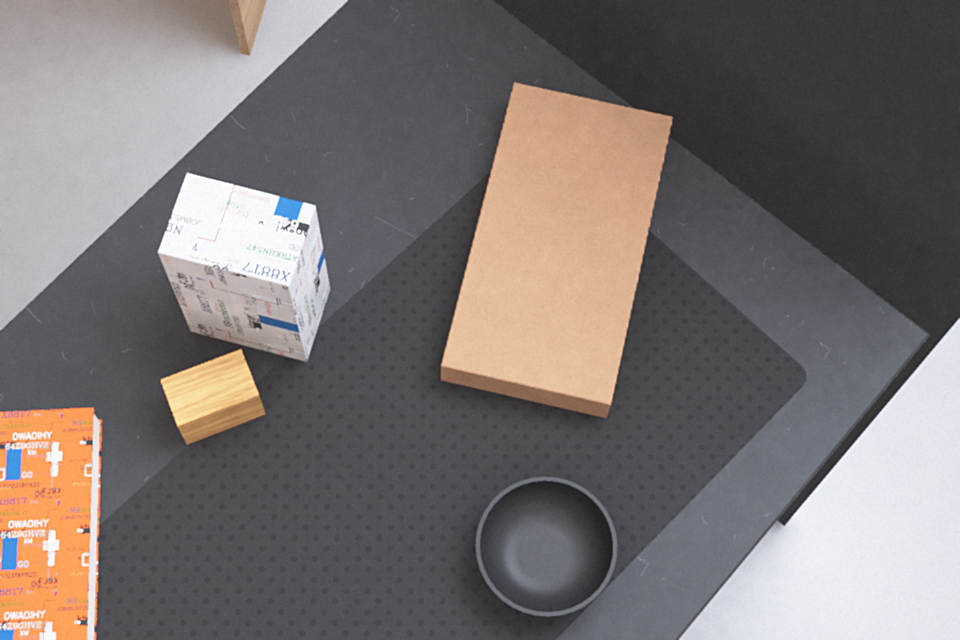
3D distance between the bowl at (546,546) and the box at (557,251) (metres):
0.2
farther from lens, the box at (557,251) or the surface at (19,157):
surface at (19,157)
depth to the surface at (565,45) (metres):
1.6
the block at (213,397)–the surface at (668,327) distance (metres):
0.4
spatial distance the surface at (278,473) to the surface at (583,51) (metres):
0.6
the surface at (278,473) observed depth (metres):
1.2
